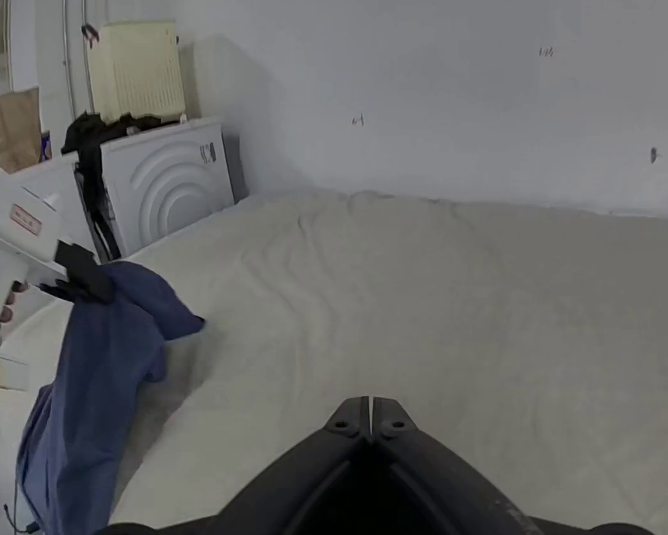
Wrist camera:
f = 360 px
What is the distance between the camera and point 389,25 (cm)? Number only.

99.1

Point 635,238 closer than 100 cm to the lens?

yes

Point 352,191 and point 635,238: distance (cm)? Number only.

97.3

